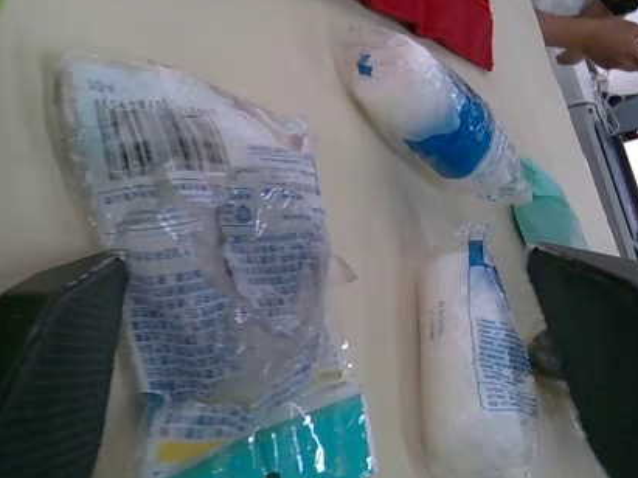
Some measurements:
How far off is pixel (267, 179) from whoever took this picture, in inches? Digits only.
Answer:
5.1
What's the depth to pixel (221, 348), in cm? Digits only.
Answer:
11.0
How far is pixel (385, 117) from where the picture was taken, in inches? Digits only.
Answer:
8.4
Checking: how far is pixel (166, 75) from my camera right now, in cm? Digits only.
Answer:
11.8
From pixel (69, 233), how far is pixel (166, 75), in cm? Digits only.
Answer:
4.0
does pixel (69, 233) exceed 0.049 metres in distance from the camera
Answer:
Yes
